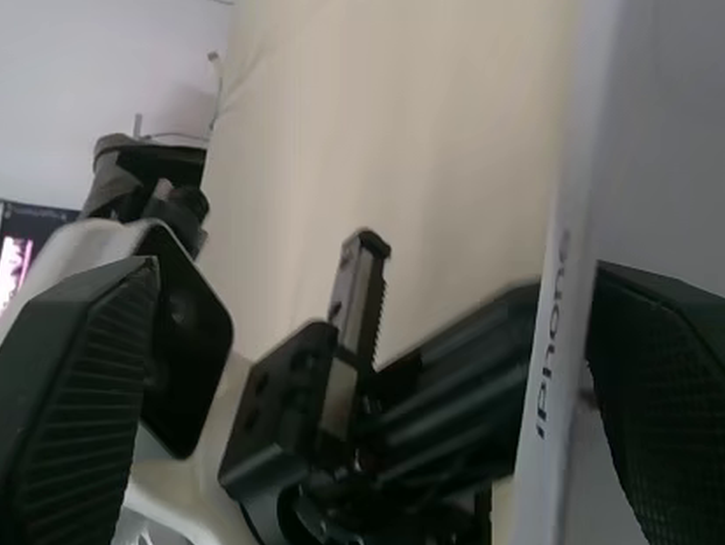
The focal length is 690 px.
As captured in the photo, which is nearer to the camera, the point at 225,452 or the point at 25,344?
the point at 25,344

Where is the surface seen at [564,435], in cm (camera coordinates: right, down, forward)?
(2.4, 1.9, 8.7)

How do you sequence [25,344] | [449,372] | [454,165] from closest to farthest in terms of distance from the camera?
1. [25,344]
2. [449,372]
3. [454,165]

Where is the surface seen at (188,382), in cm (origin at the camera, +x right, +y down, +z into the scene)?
(-3.9, 2.4, 15.3)

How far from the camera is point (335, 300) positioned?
19.2 cm

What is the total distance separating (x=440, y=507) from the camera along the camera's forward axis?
163mm

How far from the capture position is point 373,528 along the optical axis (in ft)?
0.554

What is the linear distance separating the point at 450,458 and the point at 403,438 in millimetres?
11

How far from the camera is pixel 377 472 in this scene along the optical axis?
6.31 inches

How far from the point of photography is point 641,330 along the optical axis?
0.082 m

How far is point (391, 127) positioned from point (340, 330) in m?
0.184

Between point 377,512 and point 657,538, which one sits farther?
point 377,512

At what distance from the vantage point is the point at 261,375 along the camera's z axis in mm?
179

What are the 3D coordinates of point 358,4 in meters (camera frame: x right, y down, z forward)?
(-0.002, -0.158, 0.396)

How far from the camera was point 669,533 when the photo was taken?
8.0cm

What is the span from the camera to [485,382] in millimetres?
134

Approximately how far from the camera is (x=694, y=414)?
0.075 metres

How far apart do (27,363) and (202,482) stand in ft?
0.353

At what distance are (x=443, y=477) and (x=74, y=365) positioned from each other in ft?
0.338

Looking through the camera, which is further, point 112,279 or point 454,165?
point 454,165

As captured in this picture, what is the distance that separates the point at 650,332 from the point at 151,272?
2.51 inches

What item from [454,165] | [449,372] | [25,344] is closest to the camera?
[25,344]

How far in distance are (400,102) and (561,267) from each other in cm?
26.2
